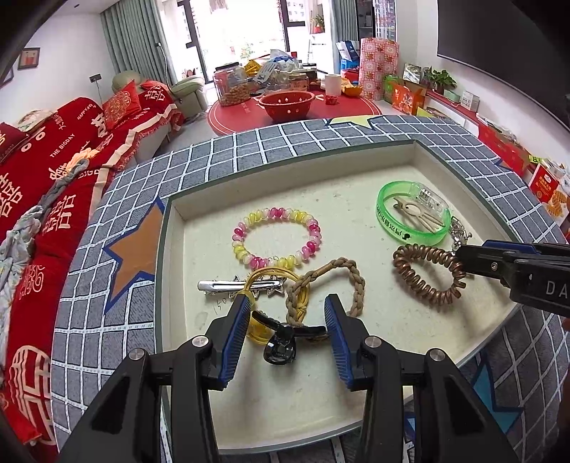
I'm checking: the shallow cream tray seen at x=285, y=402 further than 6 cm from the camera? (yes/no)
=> Yes.
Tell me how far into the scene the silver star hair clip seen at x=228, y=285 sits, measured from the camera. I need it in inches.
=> 6 in.
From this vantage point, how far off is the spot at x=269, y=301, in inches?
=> 6 in.
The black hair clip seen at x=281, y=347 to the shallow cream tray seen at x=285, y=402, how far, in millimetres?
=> 41 mm.
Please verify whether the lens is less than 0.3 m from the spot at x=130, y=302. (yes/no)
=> Yes.
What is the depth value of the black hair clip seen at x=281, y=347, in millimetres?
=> 109 mm.
